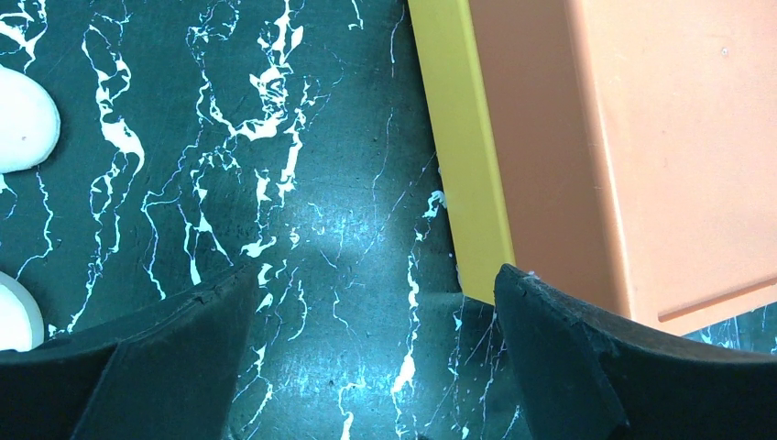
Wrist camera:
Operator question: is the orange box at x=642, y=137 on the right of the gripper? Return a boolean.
true
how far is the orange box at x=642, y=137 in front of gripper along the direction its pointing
46 mm
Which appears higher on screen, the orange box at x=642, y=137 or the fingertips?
the orange box at x=642, y=137
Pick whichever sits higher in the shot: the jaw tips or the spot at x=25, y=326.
the jaw tips
